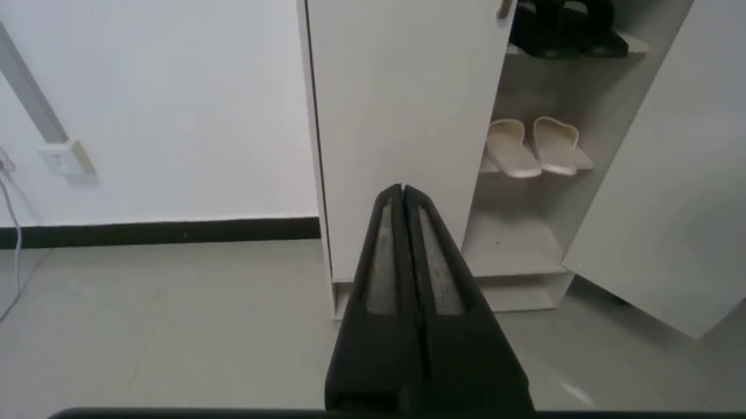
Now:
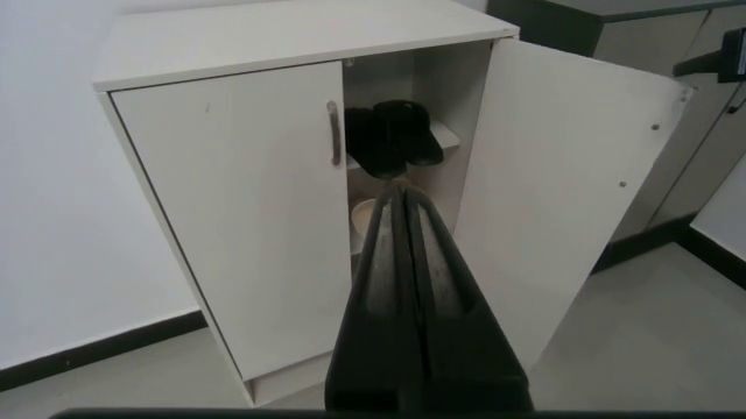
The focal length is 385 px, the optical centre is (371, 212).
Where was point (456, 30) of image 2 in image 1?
out of view
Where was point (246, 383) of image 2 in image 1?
[334, 285]
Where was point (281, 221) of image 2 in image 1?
[425, 78]
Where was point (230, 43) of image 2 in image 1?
out of view
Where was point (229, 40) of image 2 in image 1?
out of view
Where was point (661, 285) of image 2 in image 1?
out of view
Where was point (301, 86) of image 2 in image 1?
out of view
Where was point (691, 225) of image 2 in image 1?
out of view
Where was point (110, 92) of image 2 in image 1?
out of view
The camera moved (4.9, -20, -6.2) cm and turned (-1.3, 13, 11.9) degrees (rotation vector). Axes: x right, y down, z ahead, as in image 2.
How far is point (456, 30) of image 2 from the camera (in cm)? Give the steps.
Match in image 1: out of view, so can't triangulate
Estimated depth ~ 48.9 cm
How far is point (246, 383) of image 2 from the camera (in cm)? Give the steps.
Match in image 1: (334, 285)
Lens distortion: small
With the camera's turn undone = (334, 285) rotated by (1.3, -13, -11.9) degrees = (259, 295)
Parallax in y = 295 - 383 = -88 px
Pixels from centre = 295 - 212 = 83 px
Depth = (focal length * move down - pixels from centre * move ahead) / parallax = (385 * (-20) - 83 * (-6.2)) / (-88) = (-7700 - (-514.6)) / (-88) = -7185.4 / (-88) = 81.7 cm
